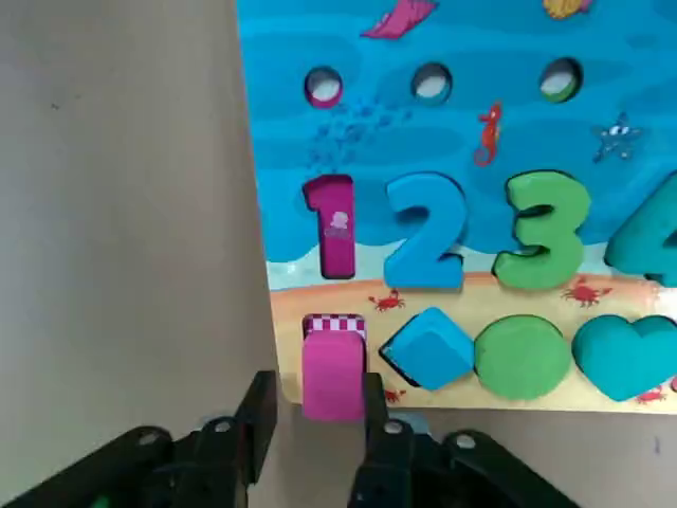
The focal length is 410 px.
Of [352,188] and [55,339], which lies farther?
[55,339]

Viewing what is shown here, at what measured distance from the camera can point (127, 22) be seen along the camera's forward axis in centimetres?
12.6

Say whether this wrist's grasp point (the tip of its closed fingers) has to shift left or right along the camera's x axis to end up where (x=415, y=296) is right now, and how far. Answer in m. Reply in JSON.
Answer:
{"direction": "right", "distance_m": 0.036}

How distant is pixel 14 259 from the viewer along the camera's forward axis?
16.2 cm

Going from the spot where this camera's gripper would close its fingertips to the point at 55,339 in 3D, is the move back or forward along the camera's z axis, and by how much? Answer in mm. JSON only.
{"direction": "forward", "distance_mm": 20}

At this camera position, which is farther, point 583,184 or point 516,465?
point 583,184

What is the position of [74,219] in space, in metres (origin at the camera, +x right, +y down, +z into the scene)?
(-0.100, -0.015, 0.153)

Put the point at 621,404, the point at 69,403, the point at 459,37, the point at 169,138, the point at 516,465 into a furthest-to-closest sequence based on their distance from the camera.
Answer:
the point at 69,403 → the point at 621,404 → the point at 169,138 → the point at 459,37 → the point at 516,465

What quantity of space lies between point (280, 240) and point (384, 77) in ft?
0.207

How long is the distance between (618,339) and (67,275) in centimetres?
21.0

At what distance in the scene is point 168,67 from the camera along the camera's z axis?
0.426 ft

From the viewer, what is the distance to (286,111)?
12.8 cm

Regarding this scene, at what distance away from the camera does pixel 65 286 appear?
16.5 centimetres

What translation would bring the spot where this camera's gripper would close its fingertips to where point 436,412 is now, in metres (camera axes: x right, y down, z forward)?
(0.049, 0.014, 0.018)

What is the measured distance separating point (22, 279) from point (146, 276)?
0.053 meters

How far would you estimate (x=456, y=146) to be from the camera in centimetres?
12.9

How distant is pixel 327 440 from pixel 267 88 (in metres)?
0.149

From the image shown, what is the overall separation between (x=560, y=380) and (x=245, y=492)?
4.65 inches

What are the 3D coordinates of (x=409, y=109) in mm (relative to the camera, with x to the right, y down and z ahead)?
(21, -46, 126)

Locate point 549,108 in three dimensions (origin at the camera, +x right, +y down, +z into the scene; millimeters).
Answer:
(63, -46, 122)

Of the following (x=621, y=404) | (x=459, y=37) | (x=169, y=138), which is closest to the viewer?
(x=459, y=37)

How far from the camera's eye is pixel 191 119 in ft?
0.445

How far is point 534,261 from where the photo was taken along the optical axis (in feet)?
0.455

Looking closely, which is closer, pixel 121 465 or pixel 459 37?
pixel 121 465

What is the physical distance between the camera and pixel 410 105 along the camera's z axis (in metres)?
0.125

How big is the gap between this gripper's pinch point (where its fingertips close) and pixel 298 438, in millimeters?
45

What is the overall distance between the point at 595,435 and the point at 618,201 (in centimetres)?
10.5
